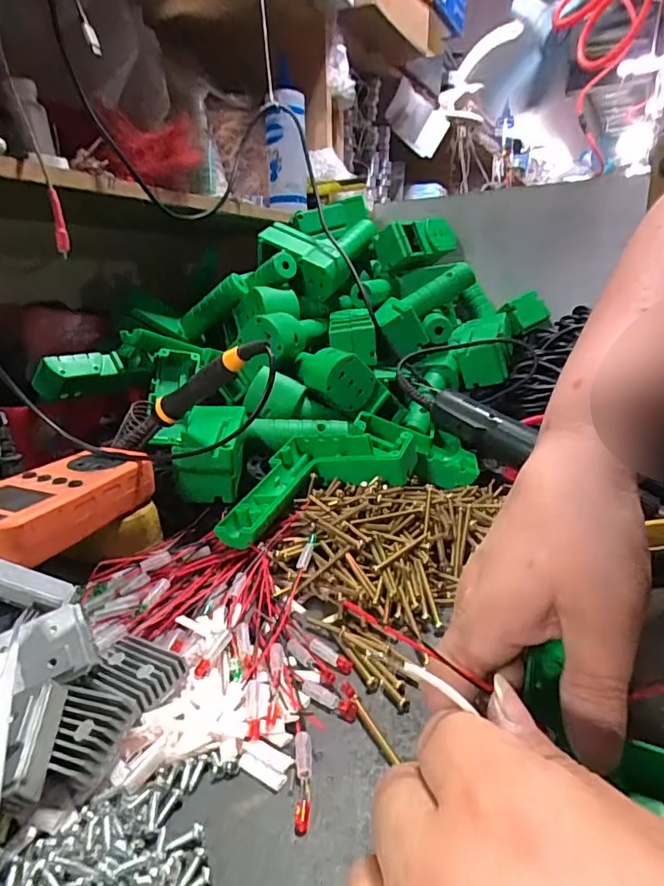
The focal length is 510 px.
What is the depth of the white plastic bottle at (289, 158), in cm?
79.7
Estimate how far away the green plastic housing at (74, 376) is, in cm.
53.0
